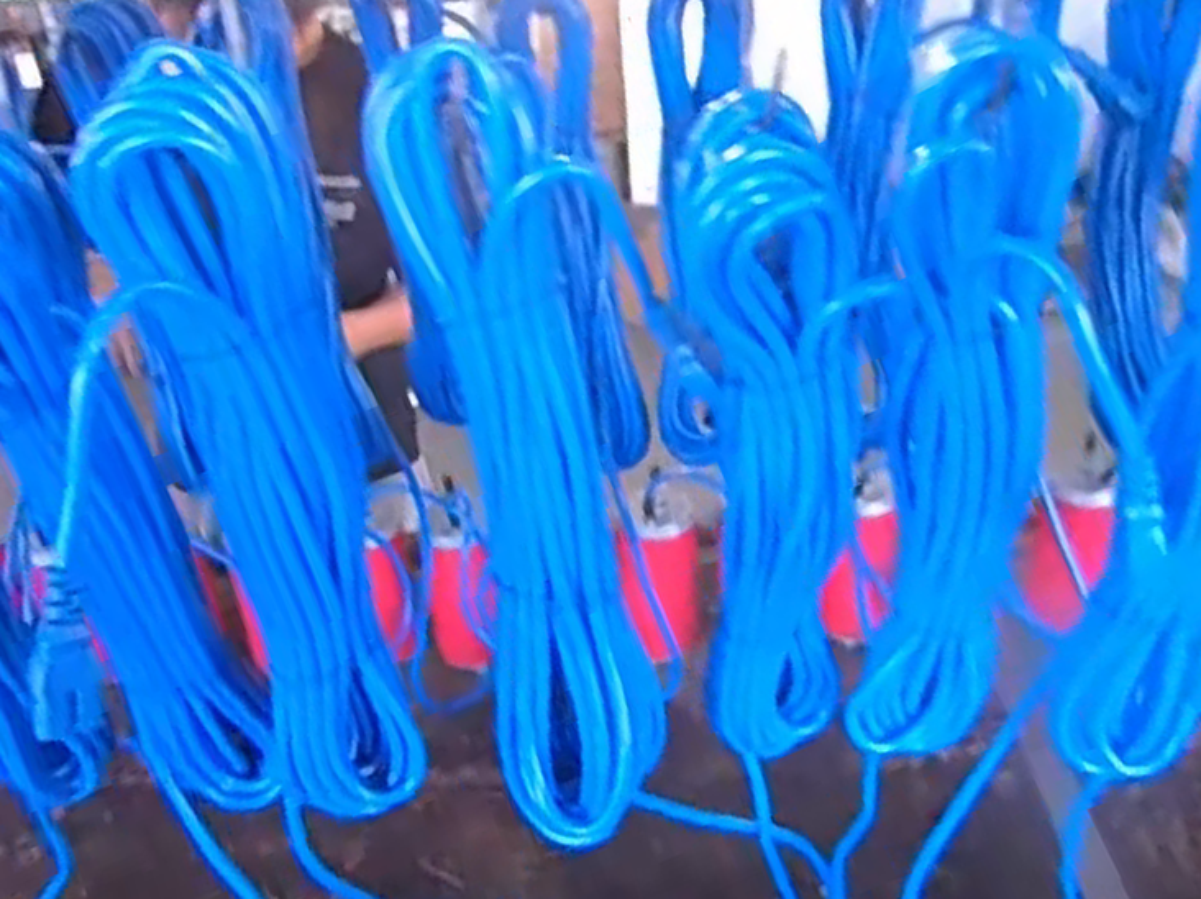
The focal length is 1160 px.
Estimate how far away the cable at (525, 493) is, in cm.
48.1
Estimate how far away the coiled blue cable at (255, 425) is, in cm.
49.4
